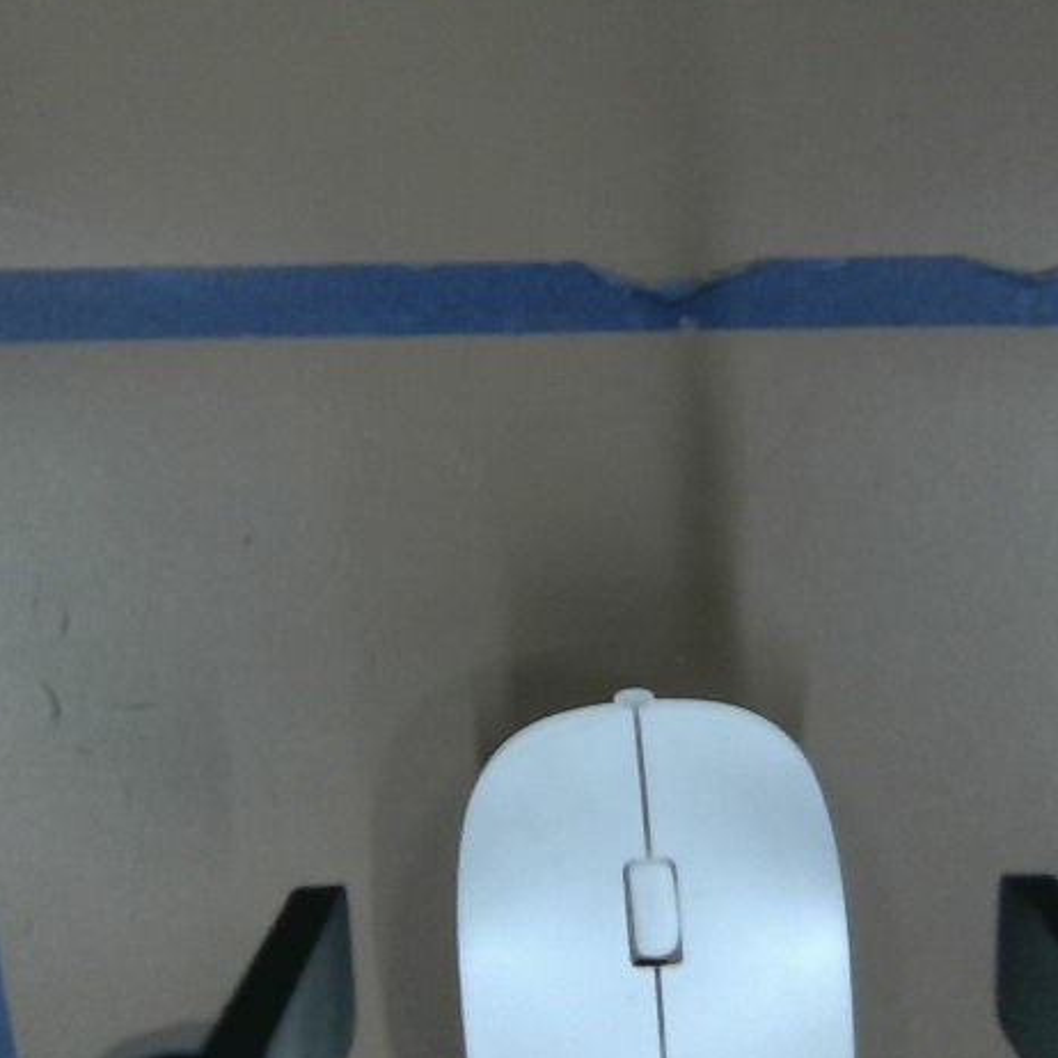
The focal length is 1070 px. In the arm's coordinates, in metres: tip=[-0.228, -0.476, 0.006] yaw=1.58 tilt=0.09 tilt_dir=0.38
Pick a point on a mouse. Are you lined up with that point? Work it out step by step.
Mouse: at (651, 885)
Spot straight below the gripper: (667, 903)
Error right in the image ≈ -0.003 m
Error up in the image ≈ 0.008 m
Image right, in the arm's axes = (cos(yaw), sin(yaw)) = (cos(1.58), sin(1.58)) = (-0.009, 1.000)
Image up, in the arm's axes = (-sin(yaw), cos(yaw)) = (-1.000, -0.009)
Move = error right × image right + error up × image up = -0.003 × (-0.009, 1.000) + 0.008 × (-1.000, -0.009) = (-0.008, -0.003) m
Goal = tip + move = (-0.228, -0.476) + (-0.008, -0.003) = (-0.236, -0.479) m
Distance to move = √((-0.008)² + (-0.003)²) = 0.009 m
Lined up (within 0.02 m)? 0.009 < 0.02, so yes
